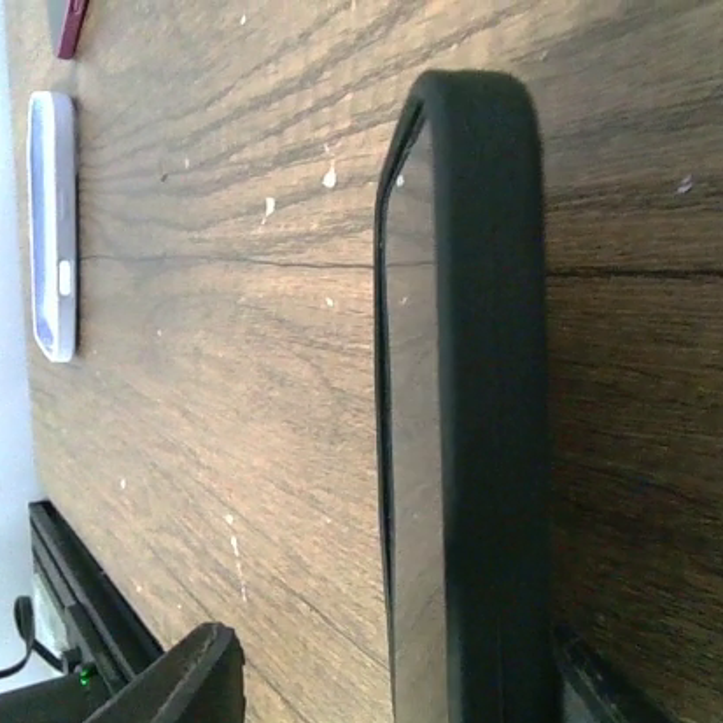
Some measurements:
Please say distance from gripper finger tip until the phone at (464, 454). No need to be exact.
0.04 m
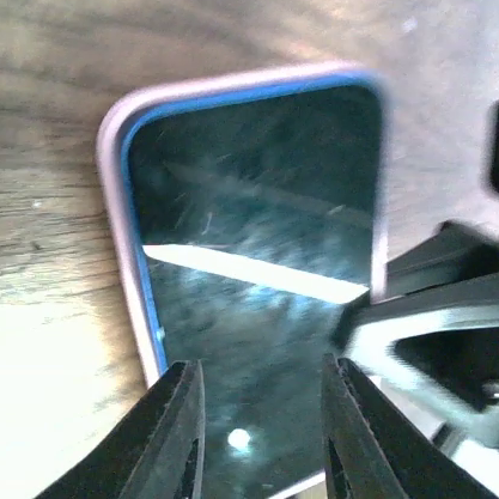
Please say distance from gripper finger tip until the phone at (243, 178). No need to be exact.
0.05 m
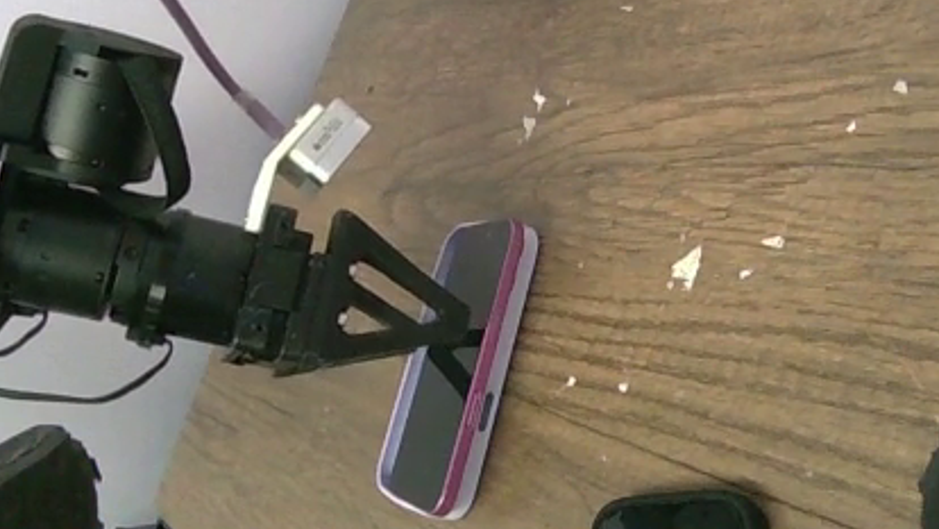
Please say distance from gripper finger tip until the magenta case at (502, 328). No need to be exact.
0.35 m
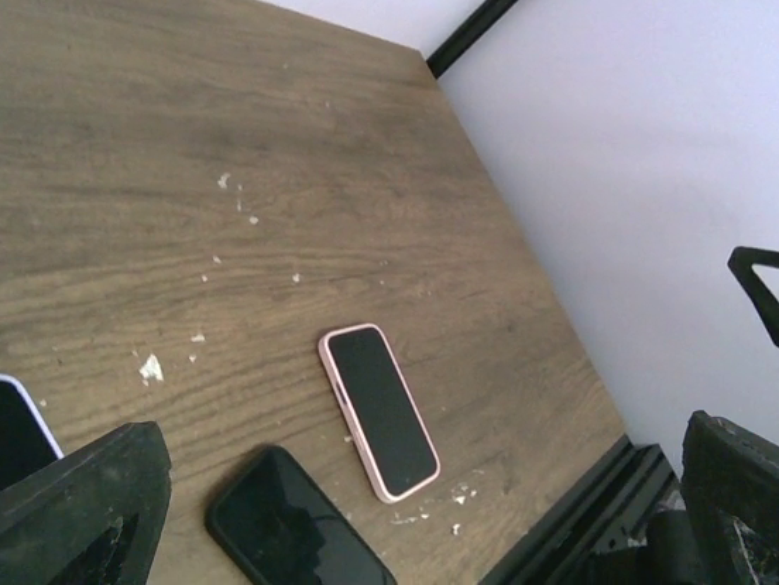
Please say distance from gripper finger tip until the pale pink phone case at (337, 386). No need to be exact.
0.39 m
